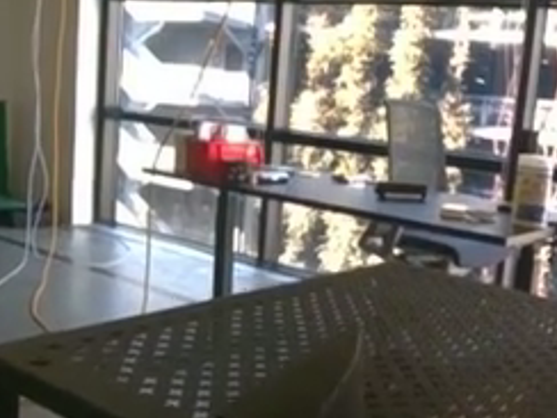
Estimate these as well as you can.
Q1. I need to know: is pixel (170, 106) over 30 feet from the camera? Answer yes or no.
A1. No

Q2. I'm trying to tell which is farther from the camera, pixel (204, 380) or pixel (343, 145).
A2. pixel (343, 145)

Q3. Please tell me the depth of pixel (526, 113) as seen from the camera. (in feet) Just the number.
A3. 10.7

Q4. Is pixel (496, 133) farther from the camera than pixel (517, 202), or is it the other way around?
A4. pixel (496, 133)

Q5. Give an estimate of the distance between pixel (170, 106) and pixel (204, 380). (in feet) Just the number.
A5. 14.8

